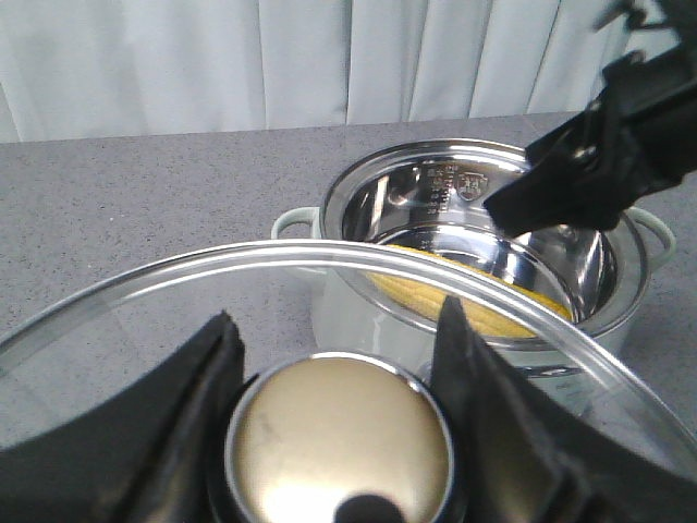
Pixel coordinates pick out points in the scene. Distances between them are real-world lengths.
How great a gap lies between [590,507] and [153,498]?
55 mm

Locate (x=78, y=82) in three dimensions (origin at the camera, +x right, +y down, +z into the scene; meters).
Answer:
(-0.332, -0.191, 0.662)

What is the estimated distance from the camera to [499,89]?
2.605ft

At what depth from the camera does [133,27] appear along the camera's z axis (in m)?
0.636

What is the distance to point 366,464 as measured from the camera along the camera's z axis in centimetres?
8.9

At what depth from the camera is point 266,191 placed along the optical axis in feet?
2.119

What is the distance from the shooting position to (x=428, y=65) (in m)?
0.743

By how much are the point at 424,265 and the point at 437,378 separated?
0.083 meters

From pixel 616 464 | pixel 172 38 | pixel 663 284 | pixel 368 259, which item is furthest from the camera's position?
pixel 172 38

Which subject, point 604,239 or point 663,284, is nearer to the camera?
point 604,239

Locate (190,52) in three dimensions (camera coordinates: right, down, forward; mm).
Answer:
(-199, -230, 670)

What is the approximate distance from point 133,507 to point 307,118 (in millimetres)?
723

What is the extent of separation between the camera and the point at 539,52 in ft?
2.510

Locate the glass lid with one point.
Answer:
[132, 328]

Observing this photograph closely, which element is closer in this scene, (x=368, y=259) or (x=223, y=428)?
(x=223, y=428)

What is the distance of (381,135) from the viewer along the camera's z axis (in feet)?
2.489

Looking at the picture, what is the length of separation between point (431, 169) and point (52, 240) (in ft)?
1.298

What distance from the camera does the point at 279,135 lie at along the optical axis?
74.9cm
